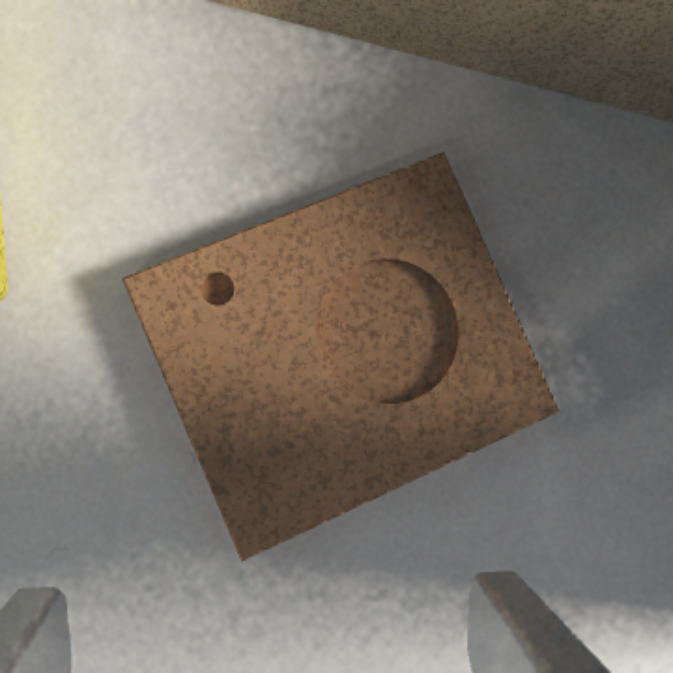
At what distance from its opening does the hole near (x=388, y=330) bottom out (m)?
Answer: 0.004 metres
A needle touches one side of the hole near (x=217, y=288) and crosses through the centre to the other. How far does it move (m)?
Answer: 0.007 metres
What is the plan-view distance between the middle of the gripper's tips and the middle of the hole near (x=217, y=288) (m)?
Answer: 0.058 metres
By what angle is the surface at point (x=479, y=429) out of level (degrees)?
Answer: 0°
